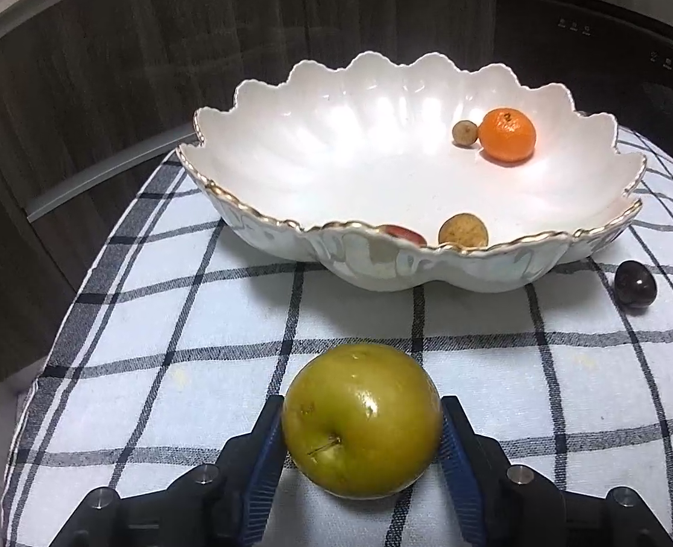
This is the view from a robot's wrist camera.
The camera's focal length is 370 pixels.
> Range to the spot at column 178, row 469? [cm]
Maybe 12.7 centimetres.
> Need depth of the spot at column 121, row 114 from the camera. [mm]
It's 505 millimetres away.
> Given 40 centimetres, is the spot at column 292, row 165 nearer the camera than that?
yes
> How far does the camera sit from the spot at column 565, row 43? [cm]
Around 47.8 centimetres.
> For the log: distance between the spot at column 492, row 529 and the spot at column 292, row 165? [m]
Best guess: 0.260 metres.
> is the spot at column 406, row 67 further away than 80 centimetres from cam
no
